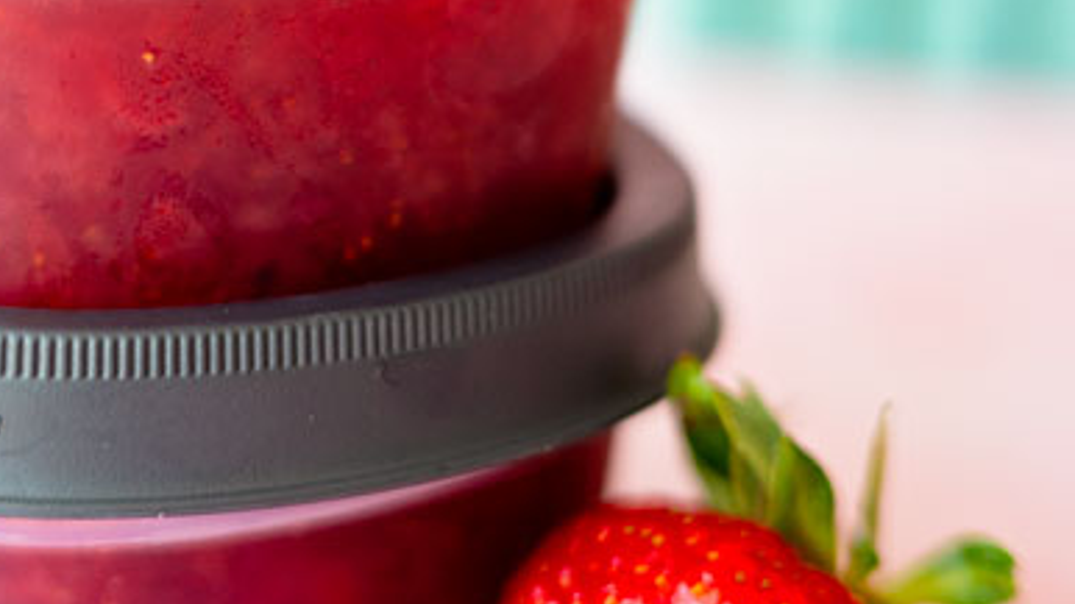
Input: I'm about to grab the strawberry green leaf at (756, 463). How wide is it? Report lengths in centimetres. Number only.
Output: 0.8
Input: So how long's the strawberry green leaf at (756, 463)? Report lengths in centimetres. Number only.
Output: 1.9
